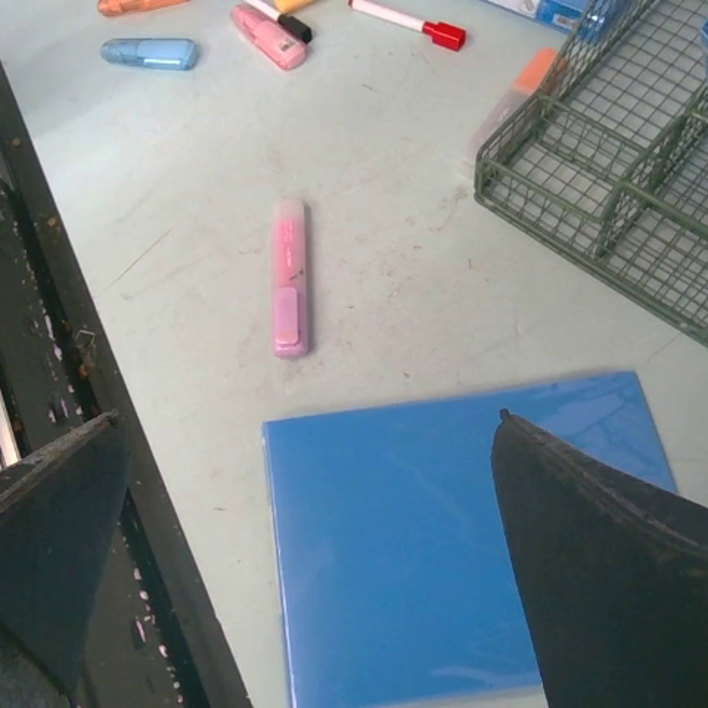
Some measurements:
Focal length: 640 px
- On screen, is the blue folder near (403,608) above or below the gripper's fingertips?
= below
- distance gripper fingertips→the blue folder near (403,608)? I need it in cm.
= 23.4
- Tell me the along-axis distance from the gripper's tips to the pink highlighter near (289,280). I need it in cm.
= 22.6
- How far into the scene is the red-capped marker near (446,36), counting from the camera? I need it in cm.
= 49.1
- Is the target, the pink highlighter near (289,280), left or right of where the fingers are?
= left
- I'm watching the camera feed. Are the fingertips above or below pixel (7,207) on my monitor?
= below
